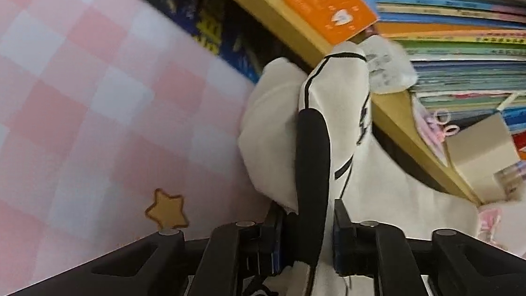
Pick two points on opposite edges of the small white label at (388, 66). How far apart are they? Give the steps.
Actual size ≈ 4.7 cm
Edges: (379, 35), (396, 92)
Size in the image = √((396 − 379)² + (92 − 35)²) = 59 px
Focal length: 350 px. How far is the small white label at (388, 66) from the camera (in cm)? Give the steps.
Distance = focal length × actual size ÷ size in the image = 350 × 4.7 ÷ 59 = 27.9 cm
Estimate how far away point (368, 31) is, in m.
0.27
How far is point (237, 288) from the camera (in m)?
0.07
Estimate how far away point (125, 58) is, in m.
0.15
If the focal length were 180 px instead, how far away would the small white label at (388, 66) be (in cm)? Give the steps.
Distance = focal length × actual size ÷ size in the image = 180 × 4.7 ÷ 59 = 14.3 cm
